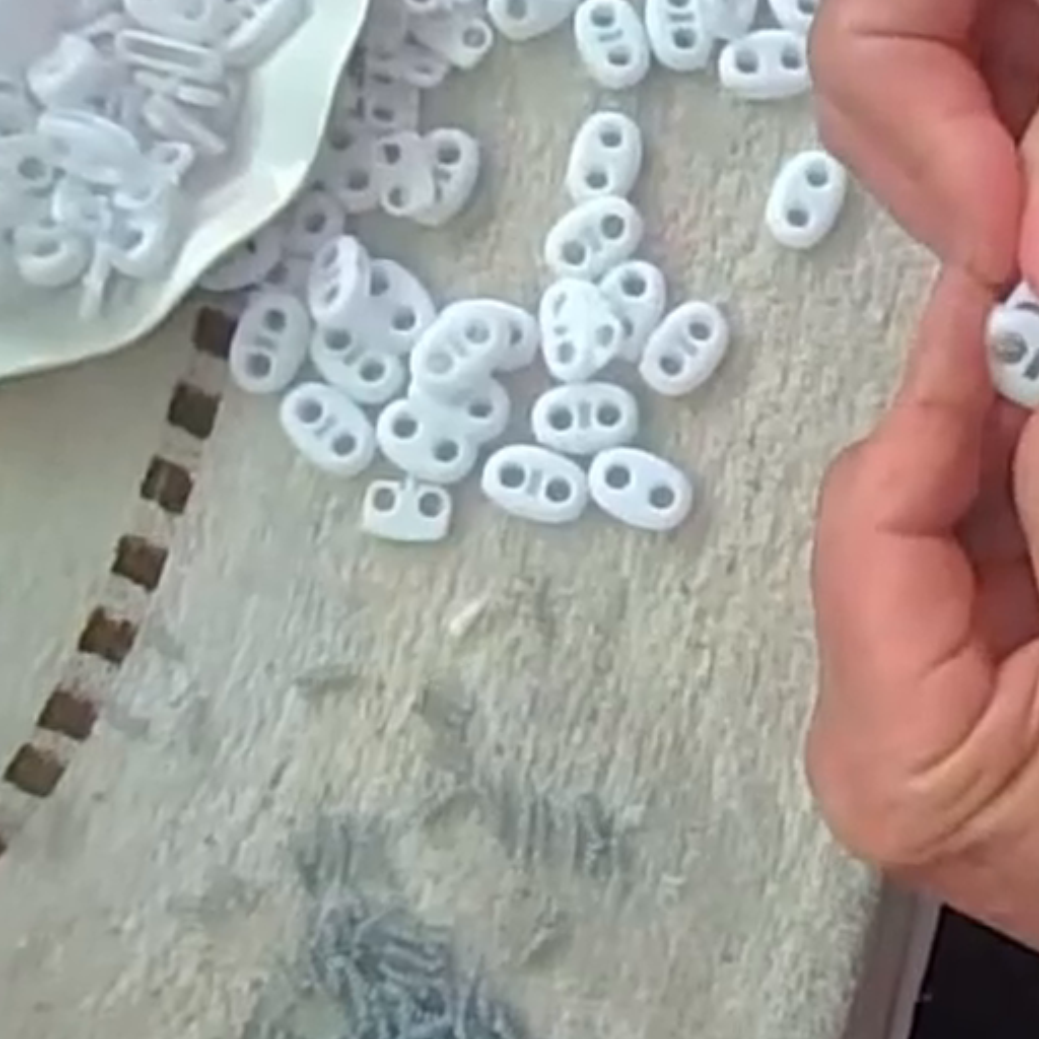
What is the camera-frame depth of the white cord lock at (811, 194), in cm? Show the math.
Opposite edges: (807, 149), (807, 250)
True span parallel to the image plane ≈ 2.3 cm
Span in pixels = 250 - 149 = 101 px
Focal length ≈ 1540 px
Distance = focal length × true span / span in pixels = 1540 × 2.3 / 101 = 35.1 cm
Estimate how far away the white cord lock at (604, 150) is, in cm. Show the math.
Opposite edges: (604, 109), (604, 196)
True span parallel to the image plane ≈ 1.9 cm
Span in pixels = 196 - 109 = 87 px
Distance = focal length × true span / span in pixels = 1540 × 1.9 / 87 = 33.6 cm
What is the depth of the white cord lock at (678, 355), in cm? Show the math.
Opposite edges: (720, 310), (649, 388)
True span parallel to the image plane ≈ 2.3 cm
Span in pixels = √((720 - 649)² + (388 - 310)²) = 105 px
Distance = focal length × true span / span in pixels = 1540 × 2.3 / 105 = 33.7 cm
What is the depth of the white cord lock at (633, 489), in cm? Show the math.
Opposite edges: (588, 490), (693, 490)
True span parallel to the image plane ≈ 2.3 cm
Span in pixels = 693 - 588 = 105 px
Distance = focal length × true span / span in pixels = 1540 × 2.3 / 105 = 33.7 cm
